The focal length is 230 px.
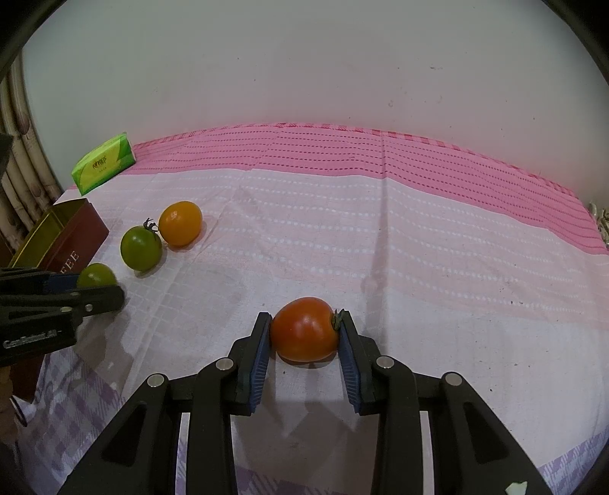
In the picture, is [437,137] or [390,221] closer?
[390,221]

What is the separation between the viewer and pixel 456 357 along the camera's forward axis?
4.01 inches

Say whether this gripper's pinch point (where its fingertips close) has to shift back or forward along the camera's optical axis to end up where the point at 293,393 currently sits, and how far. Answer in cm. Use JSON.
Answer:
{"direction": "back", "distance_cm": 2.6}

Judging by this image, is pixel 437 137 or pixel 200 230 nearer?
pixel 200 230

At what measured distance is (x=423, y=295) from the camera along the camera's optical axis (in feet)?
0.426

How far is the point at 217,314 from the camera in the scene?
0.439 ft

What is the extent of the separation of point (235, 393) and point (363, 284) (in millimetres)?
99

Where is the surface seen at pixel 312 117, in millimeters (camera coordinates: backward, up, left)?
(-319, 219, -14)

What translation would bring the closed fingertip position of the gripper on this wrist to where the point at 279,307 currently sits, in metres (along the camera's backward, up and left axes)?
(-0.007, 0.008, 0.015)

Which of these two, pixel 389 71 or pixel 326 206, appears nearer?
pixel 326 206

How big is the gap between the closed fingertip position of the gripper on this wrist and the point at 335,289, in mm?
28

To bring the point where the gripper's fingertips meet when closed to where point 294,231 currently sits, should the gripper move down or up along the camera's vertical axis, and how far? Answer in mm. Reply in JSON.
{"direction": "up", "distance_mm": 57}

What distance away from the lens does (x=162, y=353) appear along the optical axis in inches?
4.59

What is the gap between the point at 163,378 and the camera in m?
0.065

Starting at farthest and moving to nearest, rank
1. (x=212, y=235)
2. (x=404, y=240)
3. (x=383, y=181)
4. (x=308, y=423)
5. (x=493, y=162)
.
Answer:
(x=493, y=162)
(x=383, y=181)
(x=212, y=235)
(x=404, y=240)
(x=308, y=423)

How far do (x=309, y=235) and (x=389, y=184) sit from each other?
0.103 metres

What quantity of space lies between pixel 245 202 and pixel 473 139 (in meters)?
0.351

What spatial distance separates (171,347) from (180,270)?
0.061m

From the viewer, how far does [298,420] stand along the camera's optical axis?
9.4cm

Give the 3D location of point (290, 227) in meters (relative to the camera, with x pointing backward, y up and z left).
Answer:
(-0.180, 0.024, 0.010)

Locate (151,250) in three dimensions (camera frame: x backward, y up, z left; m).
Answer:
(-0.150, 0.006, 0.114)

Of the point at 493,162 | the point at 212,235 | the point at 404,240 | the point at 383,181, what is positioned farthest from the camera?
the point at 493,162

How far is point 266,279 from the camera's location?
0.149 metres

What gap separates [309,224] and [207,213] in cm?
9.6

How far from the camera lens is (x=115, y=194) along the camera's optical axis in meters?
0.258

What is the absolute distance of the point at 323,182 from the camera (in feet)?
0.715

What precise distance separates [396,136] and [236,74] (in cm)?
27.2
